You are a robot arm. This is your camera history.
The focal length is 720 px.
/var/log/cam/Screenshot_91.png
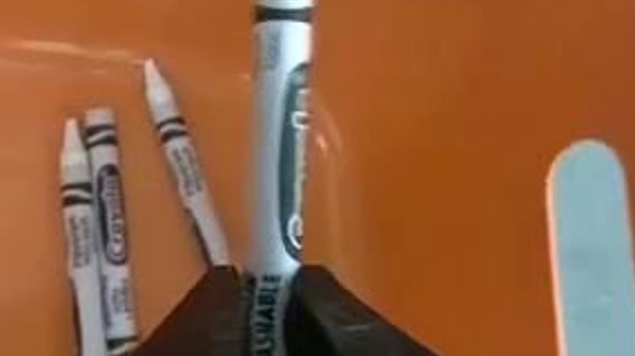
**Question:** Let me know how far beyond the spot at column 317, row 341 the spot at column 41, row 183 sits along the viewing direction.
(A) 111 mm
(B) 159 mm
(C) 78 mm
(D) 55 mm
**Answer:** (A) 111 mm

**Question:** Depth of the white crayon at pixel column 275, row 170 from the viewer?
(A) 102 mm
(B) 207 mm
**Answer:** (A) 102 mm

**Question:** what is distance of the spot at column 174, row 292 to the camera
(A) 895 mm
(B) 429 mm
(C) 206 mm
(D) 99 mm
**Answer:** (C) 206 mm

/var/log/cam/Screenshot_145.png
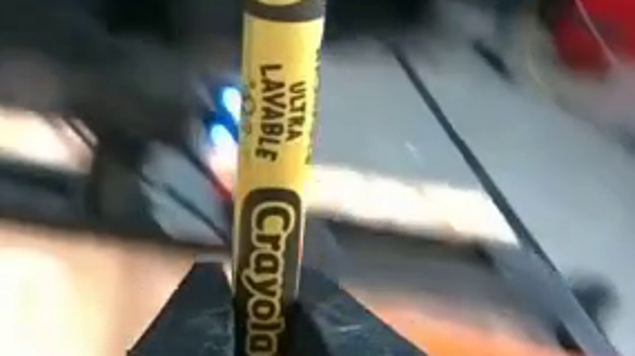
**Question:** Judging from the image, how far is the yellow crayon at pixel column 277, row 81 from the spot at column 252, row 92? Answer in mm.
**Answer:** 3 mm.

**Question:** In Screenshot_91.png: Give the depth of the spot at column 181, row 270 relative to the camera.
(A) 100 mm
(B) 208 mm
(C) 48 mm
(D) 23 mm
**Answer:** (B) 208 mm

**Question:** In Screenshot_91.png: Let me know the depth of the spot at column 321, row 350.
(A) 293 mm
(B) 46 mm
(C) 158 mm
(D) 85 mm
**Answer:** (D) 85 mm

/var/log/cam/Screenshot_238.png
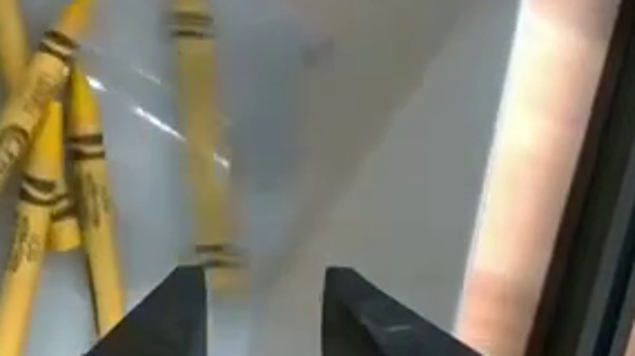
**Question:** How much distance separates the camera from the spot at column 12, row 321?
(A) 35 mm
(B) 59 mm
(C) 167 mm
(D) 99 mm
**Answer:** (C) 167 mm

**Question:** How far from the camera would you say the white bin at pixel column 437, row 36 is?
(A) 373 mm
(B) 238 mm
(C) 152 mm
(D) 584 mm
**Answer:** (C) 152 mm

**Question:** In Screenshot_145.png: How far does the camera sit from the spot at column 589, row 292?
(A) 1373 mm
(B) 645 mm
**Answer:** (B) 645 mm

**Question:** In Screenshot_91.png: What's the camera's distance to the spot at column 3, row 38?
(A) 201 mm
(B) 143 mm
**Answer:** (A) 201 mm

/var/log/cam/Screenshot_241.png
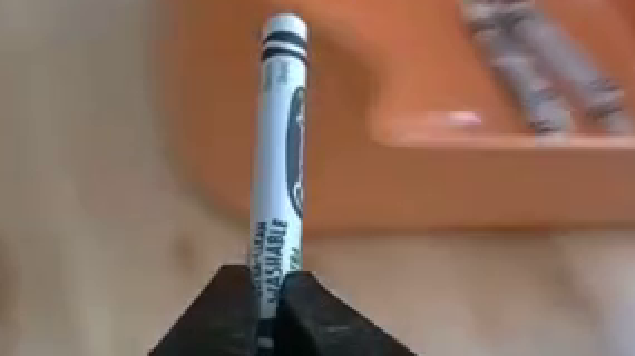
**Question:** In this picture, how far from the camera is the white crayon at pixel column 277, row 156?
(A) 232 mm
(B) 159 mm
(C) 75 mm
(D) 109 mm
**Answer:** (D) 109 mm

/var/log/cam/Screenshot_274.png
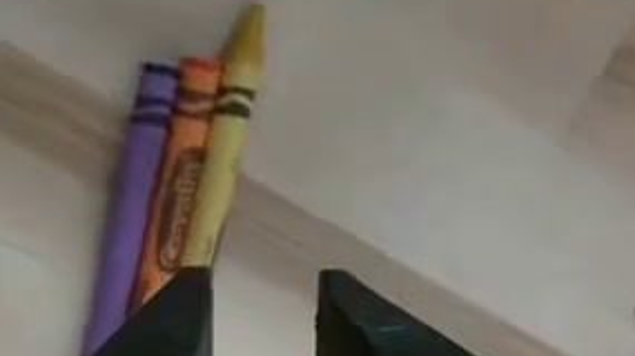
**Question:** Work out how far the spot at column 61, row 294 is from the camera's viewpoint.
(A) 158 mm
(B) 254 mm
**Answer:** (A) 158 mm

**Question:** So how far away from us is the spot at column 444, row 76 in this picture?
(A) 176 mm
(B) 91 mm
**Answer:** (A) 176 mm

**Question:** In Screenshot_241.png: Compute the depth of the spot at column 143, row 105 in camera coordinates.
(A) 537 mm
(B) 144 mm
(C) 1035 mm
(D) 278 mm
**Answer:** (D) 278 mm

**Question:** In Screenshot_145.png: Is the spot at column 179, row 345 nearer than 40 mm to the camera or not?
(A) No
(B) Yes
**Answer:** (A) No

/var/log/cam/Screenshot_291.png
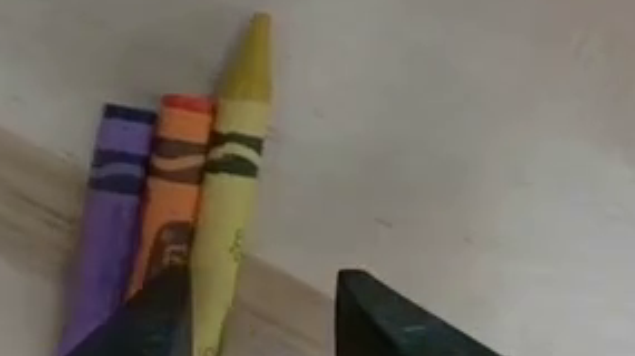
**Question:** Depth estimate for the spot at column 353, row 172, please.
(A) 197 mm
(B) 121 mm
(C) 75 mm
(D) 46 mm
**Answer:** (B) 121 mm

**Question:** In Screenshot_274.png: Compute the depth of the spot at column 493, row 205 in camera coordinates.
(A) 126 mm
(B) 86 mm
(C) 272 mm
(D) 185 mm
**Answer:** (D) 185 mm

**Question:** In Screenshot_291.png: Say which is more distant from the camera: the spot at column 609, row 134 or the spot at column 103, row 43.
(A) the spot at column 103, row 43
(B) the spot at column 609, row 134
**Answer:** (B) the spot at column 609, row 134

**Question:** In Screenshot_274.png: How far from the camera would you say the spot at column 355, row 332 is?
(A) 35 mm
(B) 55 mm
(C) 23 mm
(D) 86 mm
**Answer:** (D) 86 mm

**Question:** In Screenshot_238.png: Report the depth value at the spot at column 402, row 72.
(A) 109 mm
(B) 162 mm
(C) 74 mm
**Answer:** (B) 162 mm

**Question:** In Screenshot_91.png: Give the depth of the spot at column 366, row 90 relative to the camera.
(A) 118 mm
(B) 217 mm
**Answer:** (B) 217 mm

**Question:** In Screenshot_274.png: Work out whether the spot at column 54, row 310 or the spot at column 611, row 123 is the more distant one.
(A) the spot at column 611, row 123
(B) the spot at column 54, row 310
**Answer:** (A) the spot at column 611, row 123

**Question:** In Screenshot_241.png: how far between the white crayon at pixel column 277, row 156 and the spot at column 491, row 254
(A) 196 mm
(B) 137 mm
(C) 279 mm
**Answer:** (A) 196 mm

